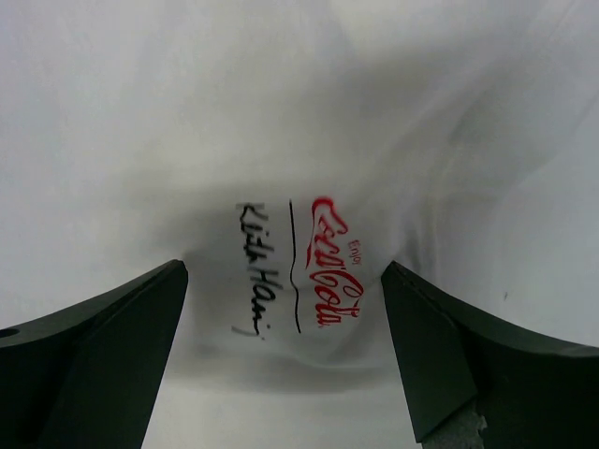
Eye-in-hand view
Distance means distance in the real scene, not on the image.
The straight-line distance between the spot at 486,21 and the spot at 44,340 is 0.140m.
Looking at the spot at 80,39 and the spot at 44,340, the camera sits closer to the spot at 44,340.
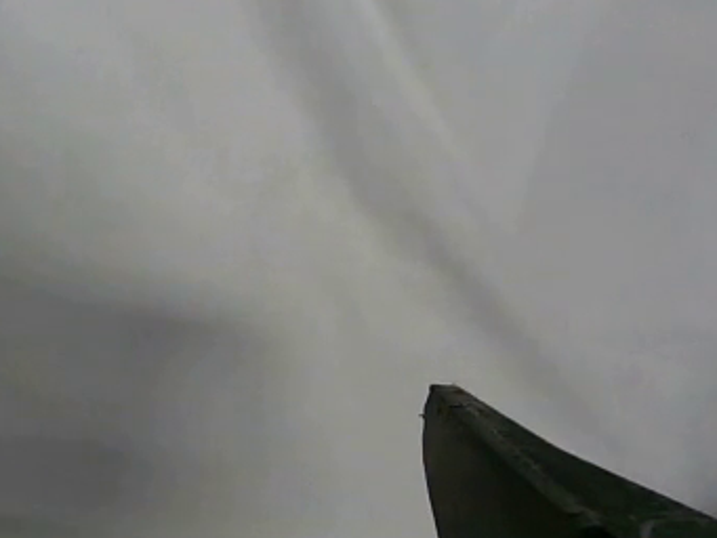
The straight-line distance between the spot at 369,173 and the spot at 17,465 is 0.123m.
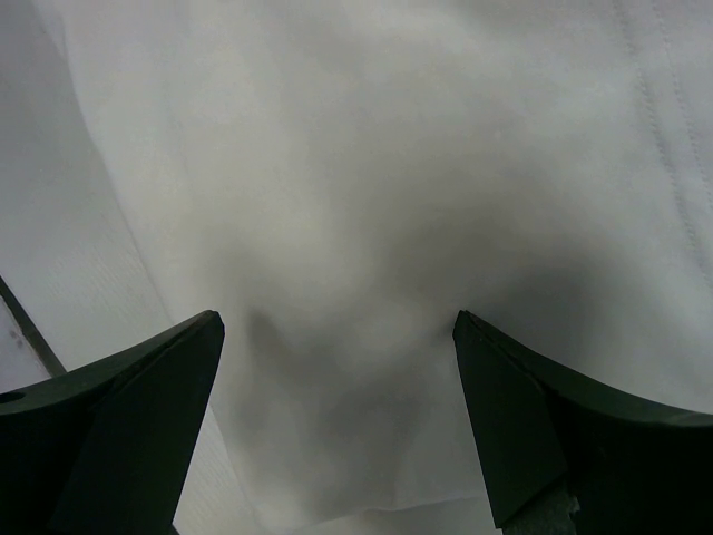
The straight-line distance between the spot at 227,450 and the spot at 367,247 is 0.122m.
